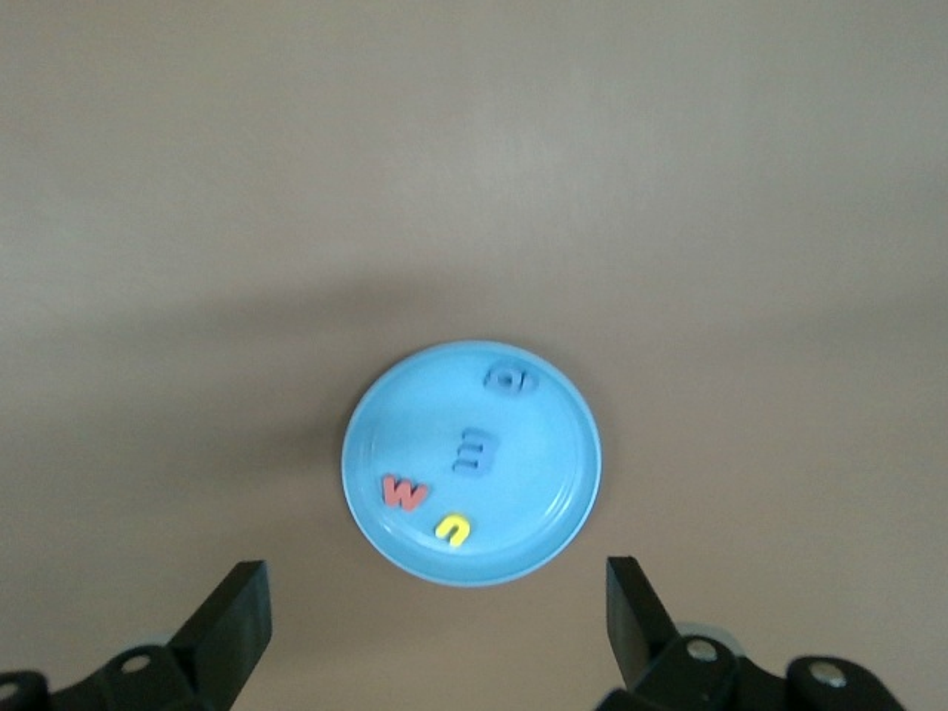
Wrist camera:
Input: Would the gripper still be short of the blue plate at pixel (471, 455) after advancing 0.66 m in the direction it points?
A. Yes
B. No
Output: B
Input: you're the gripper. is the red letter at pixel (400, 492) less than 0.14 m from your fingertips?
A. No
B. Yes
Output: A
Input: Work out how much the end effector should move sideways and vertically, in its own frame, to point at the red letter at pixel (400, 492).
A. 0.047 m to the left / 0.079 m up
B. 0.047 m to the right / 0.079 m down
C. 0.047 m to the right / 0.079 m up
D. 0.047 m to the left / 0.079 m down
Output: D
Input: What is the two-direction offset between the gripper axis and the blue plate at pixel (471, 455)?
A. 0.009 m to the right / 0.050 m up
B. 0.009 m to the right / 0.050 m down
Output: B
